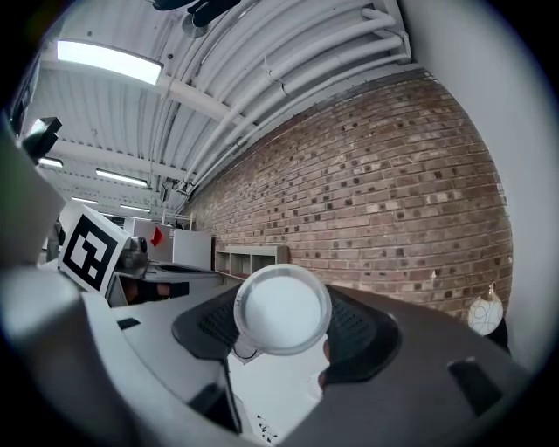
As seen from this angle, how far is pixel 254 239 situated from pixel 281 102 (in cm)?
128.4

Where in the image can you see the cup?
(281, 310)

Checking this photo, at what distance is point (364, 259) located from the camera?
601mm

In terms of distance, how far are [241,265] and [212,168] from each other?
146.1 centimetres

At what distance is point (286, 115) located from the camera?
1069mm

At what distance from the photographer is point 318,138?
864 millimetres

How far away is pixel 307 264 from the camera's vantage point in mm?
807

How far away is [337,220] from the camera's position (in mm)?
723

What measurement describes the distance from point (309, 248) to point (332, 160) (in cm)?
58.9

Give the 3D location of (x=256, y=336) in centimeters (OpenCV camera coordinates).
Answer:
(-1.8, 7.6, 7.0)

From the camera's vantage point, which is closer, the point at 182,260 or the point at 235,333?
the point at 235,333

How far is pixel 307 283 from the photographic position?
8.1 centimetres

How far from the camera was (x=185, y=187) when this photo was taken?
2.27 m

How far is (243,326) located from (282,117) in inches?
58.29

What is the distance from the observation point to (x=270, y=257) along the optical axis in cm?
98.4

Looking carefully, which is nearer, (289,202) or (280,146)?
(289,202)

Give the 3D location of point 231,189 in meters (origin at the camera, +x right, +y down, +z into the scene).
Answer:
(-0.653, -0.413, 1.567)

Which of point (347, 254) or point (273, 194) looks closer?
point (347, 254)
